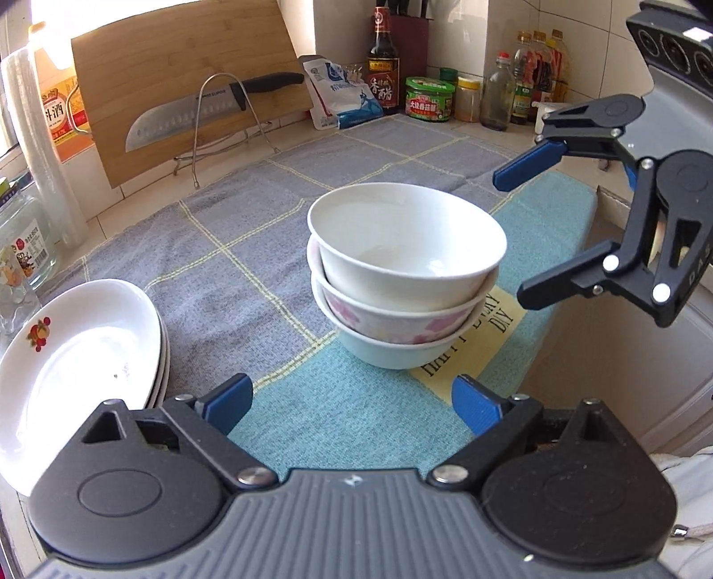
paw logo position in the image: Paw logo not found
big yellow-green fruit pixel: Not in this picture
